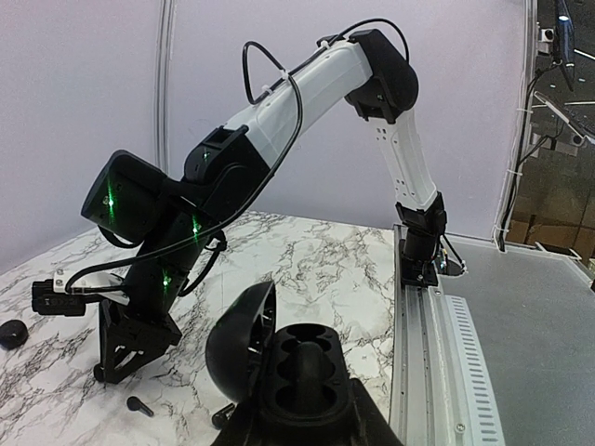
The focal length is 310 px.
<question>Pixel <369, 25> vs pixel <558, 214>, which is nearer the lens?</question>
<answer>pixel <369, 25></answer>
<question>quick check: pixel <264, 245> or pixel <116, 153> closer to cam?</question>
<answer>pixel <116, 153></answer>
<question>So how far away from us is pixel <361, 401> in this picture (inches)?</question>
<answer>about 2.8 inches</answer>
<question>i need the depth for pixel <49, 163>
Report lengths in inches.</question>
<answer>about 21.2 inches</answer>
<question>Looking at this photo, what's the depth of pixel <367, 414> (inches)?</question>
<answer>about 2.6 inches</answer>
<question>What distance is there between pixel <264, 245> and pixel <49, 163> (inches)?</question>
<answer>about 21.0 inches</answer>
